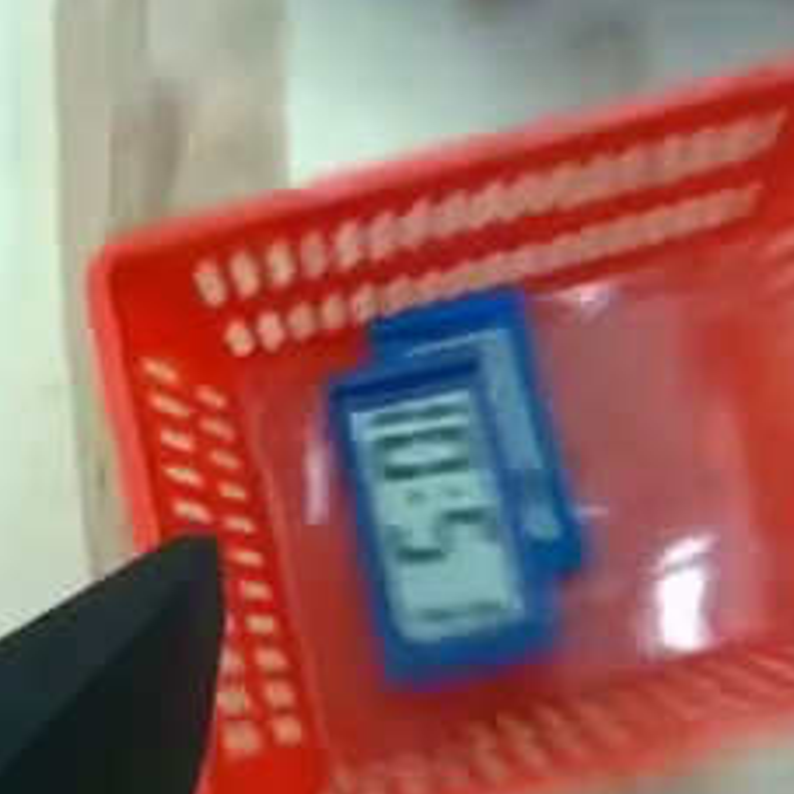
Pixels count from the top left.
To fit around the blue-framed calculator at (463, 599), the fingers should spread 3.0 cm.
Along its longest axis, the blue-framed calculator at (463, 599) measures 6.3 cm.
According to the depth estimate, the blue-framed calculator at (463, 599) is 21.2 cm from the camera.
